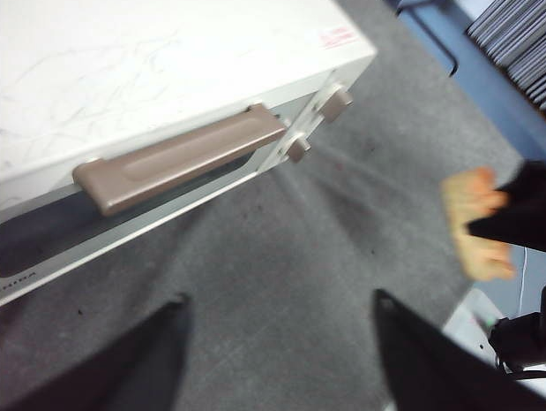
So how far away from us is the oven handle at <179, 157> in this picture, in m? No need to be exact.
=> 0.23 m
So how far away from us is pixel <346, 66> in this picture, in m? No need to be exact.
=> 0.34 m
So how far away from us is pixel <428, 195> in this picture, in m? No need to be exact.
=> 0.64 m
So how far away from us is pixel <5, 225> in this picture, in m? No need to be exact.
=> 0.21 m
